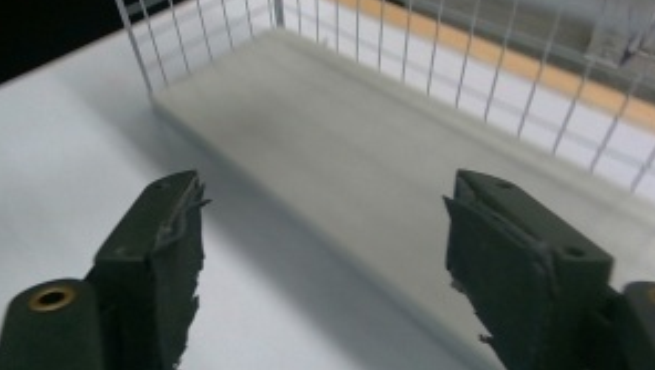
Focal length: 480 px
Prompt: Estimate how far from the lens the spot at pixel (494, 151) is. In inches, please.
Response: Approximately 13.3 in.

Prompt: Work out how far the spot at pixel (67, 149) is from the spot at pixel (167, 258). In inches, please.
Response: They're about 14.5 in apart.

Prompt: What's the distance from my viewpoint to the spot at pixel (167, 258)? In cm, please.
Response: Looks like 7.4 cm.

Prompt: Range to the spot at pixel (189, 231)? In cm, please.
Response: 8.7 cm or so.

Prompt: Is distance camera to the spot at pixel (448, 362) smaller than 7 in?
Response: no

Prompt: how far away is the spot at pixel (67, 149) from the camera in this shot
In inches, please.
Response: Roughly 15.2 in from the viewpoint.

